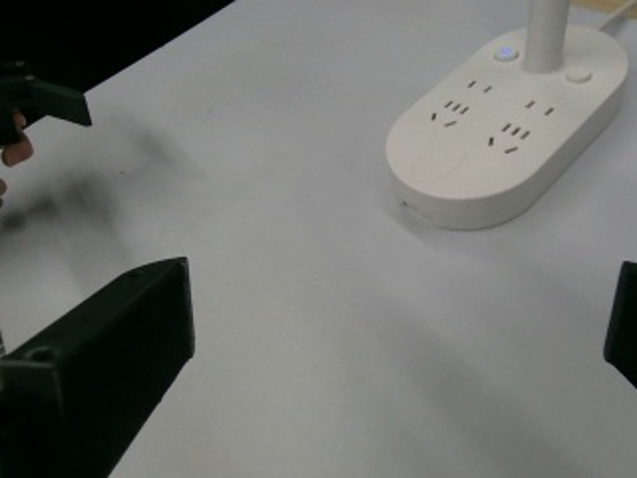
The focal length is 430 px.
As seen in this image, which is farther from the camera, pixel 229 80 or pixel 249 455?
pixel 229 80

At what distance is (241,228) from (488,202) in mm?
169

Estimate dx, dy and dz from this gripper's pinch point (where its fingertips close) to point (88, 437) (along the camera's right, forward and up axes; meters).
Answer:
(-0.051, -0.046, -0.022)

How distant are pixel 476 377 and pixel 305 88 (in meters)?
0.290

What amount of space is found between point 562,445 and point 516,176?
0.434ft

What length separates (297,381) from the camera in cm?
23.2

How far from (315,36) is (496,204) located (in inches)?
11.74

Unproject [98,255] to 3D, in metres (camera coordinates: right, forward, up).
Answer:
(-0.167, 0.344, -0.013)

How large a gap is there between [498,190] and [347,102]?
0.578 ft

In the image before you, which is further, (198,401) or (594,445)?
(198,401)

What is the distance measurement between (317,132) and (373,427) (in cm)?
22.9

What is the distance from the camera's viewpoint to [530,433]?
181 millimetres

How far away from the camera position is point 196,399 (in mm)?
246

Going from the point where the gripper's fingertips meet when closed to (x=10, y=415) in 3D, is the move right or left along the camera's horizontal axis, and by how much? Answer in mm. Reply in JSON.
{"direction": "left", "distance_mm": 58}

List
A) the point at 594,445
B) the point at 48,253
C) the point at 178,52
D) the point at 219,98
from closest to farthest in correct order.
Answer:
the point at 594,445
the point at 48,253
the point at 219,98
the point at 178,52

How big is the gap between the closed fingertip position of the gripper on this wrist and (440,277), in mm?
138

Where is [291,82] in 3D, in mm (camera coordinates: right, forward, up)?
(-24, 404, 145)

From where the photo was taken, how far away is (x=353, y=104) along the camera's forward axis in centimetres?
35.6

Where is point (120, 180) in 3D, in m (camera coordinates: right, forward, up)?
(-0.173, 0.394, 0.052)

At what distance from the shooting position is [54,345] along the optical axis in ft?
0.209

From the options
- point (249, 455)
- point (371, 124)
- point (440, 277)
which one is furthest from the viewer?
point (371, 124)

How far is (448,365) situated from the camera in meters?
0.210

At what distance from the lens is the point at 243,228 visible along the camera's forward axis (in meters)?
0.312

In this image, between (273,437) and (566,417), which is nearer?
(566,417)

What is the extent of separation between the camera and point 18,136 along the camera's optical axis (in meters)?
0.347

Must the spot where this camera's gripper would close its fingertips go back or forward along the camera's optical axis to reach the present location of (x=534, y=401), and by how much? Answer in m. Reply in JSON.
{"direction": "forward", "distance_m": 0.076}

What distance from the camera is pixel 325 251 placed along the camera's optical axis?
10.88 inches
